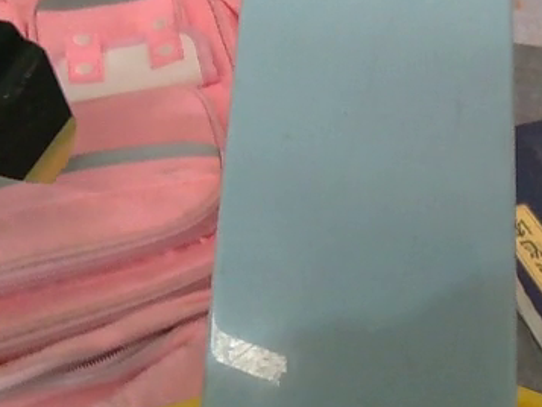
<question>Need the closer of the spot at (501, 331) and the spot at (40, 216) to the camera. Answer in a sentence.</question>
<answer>Of the spot at (40, 216) and the spot at (501, 331), the one nearer the lens is the spot at (501, 331).</answer>
<question>Does the teal notebook at (363, 132) lie farther from the camera than the spot at (160, 324)? Return a boolean.</question>
<answer>false</answer>
<question>Distance of the spot at (419, 189) from the lens? Answer in a sentence.</question>
<answer>In this image, the depth of the spot at (419, 189) is roughly 6.4 cm.</answer>
<question>How far is the spot at (444, 44) from where the picture was taken? Answer in a sentence.</question>
<answer>The camera depth at the spot at (444, 44) is 6.7 cm.</answer>
